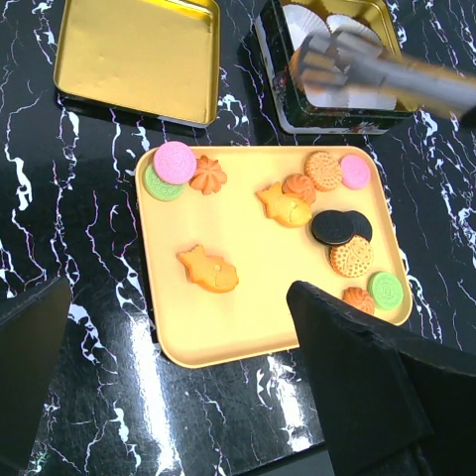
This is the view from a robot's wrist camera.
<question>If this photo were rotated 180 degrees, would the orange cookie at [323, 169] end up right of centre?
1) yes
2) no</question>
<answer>2</answer>
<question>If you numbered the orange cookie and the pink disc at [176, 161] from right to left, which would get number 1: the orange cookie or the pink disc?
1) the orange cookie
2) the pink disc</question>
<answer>1</answer>
